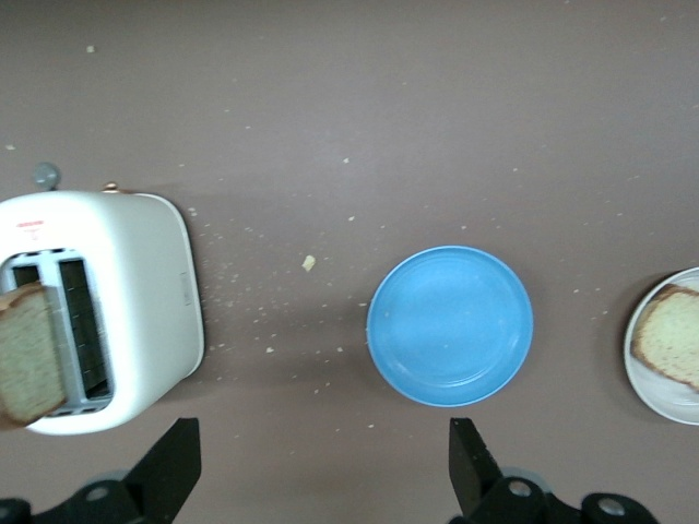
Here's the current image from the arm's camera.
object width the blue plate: 19.9 cm
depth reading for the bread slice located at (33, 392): 34.8 cm
